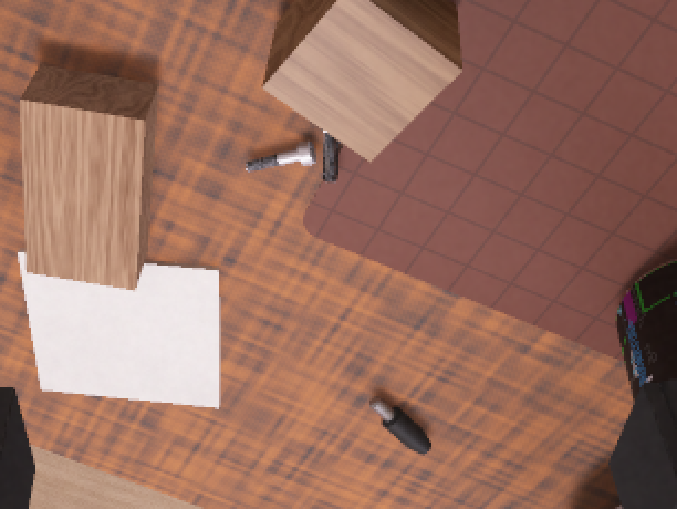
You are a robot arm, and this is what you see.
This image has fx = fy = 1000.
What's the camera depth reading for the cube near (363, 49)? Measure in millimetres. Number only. 253
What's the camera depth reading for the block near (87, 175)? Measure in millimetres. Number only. 302
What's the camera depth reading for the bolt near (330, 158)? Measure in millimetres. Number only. 311
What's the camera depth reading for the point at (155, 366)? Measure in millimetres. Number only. 382
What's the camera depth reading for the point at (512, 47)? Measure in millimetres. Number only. 291
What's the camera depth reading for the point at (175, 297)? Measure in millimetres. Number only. 358
